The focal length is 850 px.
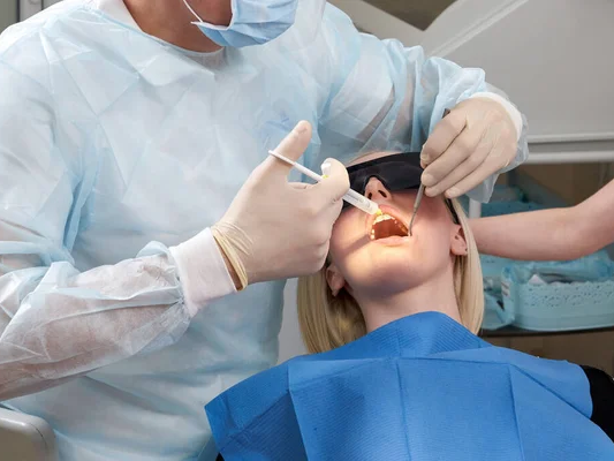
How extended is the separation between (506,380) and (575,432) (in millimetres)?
129

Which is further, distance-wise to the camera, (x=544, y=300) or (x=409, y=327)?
(x=544, y=300)

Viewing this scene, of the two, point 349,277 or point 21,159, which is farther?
point 349,277

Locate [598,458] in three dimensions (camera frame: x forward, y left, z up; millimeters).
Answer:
(1281, -443, -345)

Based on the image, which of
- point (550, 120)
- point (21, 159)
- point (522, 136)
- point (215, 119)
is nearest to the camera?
point (21, 159)

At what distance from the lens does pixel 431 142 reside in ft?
4.56

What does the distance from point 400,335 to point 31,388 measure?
58 centimetres

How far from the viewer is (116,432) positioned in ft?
4.32

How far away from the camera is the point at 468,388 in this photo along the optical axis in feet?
4.29

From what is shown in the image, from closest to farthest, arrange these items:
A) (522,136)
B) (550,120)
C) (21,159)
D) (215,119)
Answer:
(21,159) → (215,119) → (522,136) → (550,120)

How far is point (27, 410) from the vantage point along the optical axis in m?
1.32

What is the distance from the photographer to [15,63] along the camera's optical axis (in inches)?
44.9

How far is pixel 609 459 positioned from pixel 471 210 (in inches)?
41.9

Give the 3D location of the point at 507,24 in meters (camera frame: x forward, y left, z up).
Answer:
(2.17, -0.51, 0.53)

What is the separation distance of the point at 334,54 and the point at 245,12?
0.32 metres

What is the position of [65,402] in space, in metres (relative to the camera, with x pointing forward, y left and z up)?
(1.30, 0.37, -0.26)

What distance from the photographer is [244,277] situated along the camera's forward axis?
1151 mm

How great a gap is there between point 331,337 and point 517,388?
0.41 m

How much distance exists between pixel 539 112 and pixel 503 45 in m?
0.21

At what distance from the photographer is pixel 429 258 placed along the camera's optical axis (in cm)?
145

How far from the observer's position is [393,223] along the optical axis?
1480 millimetres

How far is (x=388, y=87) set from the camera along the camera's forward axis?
152 cm
